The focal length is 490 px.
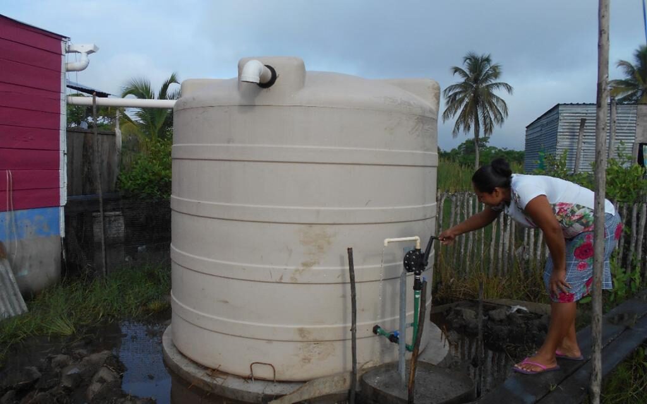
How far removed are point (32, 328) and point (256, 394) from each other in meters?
2.68

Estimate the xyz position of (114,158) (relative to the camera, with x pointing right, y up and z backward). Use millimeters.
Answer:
(-3405, 704, -7957)

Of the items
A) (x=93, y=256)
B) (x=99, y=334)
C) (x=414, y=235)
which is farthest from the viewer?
(x=93, y=256)

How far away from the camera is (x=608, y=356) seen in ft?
11.3

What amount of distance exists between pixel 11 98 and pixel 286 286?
4292 millimetres

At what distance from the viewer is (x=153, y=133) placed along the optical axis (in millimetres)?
15586

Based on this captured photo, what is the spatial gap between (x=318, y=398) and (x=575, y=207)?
2.14 metres

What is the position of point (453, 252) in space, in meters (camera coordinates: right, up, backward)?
(1.69, -0.65, -6.34)

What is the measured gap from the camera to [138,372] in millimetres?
4105

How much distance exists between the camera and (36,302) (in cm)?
543

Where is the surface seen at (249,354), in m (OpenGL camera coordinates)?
(-0.53, -1.09, -3.51)

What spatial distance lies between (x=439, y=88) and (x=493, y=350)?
8.39 feet

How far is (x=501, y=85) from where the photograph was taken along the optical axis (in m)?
36.4

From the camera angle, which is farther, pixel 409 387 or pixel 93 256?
pixel 93 256

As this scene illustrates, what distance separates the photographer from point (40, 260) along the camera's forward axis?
5840 millimetres

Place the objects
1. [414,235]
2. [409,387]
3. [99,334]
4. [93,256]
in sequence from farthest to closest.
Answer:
[93,256] > [99,334] > [414,235] > [409,387]

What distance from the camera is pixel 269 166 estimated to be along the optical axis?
335 cm

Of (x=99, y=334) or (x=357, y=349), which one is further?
(x=99, y=334)

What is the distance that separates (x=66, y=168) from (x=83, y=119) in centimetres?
1357

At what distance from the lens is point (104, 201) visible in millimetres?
6930

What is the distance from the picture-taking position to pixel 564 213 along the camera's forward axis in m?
3.23

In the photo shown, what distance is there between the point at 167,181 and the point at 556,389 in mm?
6282

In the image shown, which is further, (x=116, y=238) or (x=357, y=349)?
(x=116, y=238)
